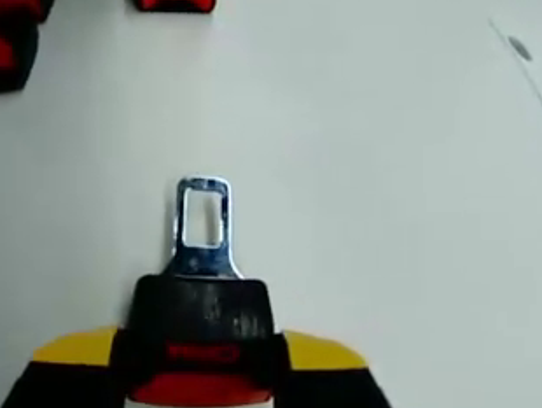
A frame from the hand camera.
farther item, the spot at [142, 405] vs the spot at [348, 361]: spot at [142, 405]
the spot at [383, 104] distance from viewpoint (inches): 8.5
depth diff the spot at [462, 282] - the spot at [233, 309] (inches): 2.5
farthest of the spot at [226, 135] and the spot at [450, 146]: spot at [450, 146]
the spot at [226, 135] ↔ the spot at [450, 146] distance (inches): 5.8
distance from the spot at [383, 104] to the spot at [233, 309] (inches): 6.3
